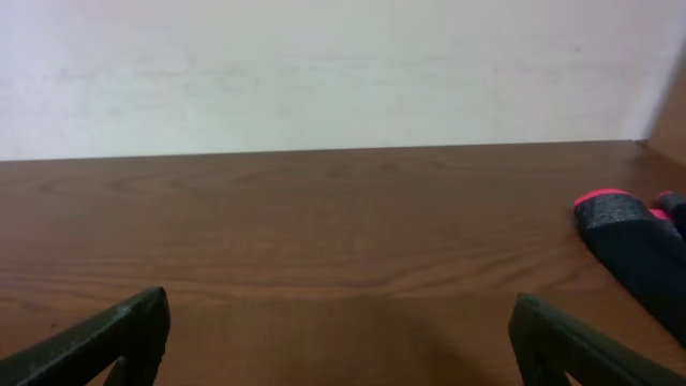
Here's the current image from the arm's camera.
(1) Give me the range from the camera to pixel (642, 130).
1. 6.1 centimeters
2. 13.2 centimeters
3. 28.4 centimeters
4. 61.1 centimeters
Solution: 4
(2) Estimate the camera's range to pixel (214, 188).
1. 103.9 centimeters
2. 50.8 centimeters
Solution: 2
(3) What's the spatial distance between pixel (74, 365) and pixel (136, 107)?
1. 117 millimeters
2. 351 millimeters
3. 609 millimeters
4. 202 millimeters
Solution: 3
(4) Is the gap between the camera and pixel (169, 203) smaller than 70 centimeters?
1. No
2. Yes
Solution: 2
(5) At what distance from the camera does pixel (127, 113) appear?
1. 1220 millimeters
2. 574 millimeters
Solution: 2
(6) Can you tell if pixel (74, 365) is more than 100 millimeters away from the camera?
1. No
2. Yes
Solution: 1
